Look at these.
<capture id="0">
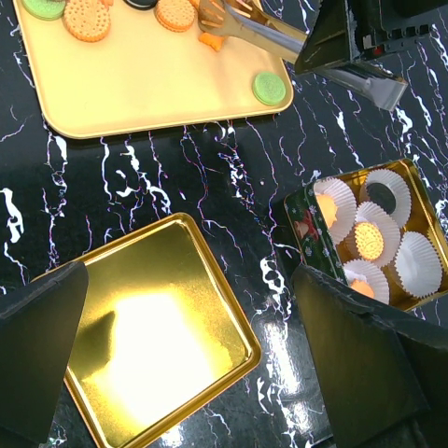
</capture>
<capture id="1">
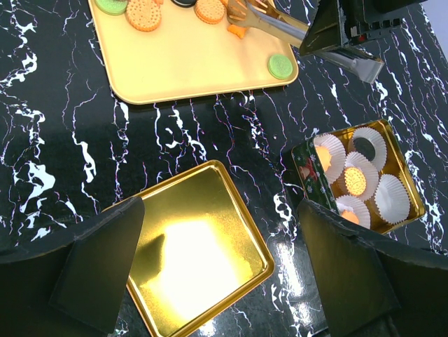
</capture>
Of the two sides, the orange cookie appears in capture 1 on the left.
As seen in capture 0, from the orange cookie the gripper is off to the right.
